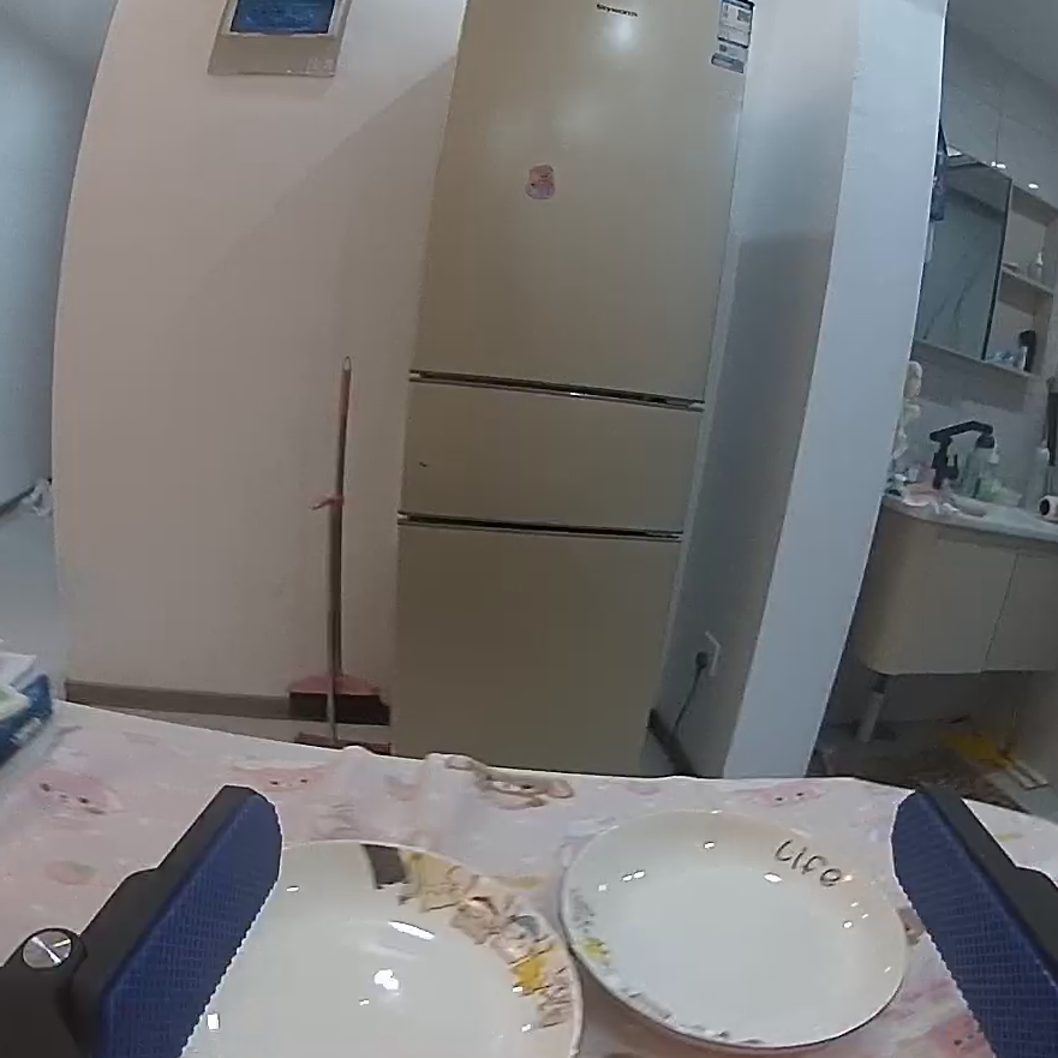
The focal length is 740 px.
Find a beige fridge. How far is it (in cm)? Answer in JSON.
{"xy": [579, 223], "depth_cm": 114.4}
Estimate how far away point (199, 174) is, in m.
1.349
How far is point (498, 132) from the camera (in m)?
1.063
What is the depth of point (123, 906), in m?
0.072
